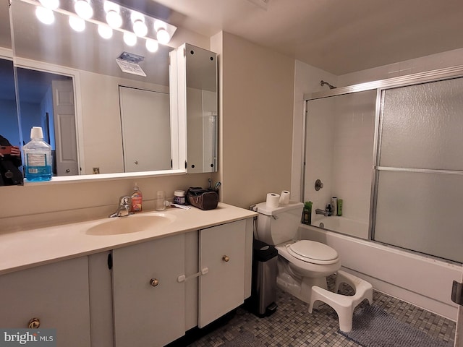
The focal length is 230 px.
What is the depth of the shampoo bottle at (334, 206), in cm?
289.8
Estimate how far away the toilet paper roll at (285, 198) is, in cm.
199.2
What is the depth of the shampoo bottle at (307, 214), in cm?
255.3
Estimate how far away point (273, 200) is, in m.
1.91
